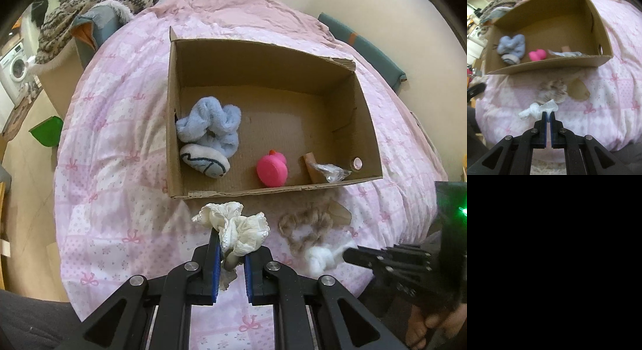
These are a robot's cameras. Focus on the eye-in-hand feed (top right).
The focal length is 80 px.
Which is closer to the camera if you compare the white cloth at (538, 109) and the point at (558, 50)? white cloth at (538, 109)
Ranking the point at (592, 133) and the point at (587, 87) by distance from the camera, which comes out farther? point at (587, 87)
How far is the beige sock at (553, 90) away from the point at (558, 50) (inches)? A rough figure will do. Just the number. 4
